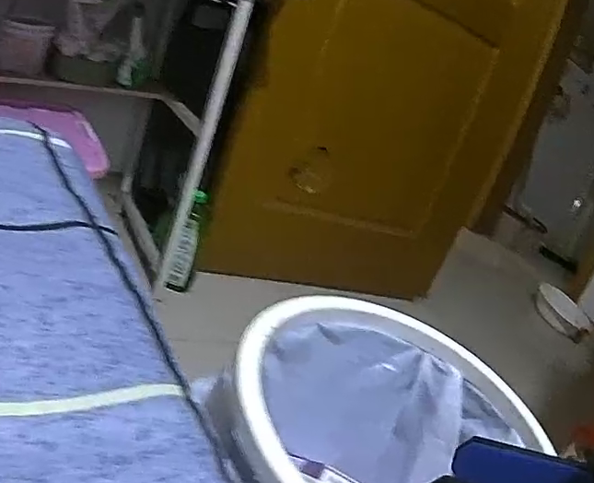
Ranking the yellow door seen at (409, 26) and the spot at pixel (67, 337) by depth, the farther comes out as the yellow door seen at (409, 26).
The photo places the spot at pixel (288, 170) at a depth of 135 centimetres.
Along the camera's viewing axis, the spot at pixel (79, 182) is 42 centimetres out.
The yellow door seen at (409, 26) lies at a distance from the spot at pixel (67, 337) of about 124 centimetres.
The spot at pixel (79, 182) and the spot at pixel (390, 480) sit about 34 centimetres from each other.
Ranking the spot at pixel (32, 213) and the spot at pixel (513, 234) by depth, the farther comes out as the spot at pixel (513, 234).
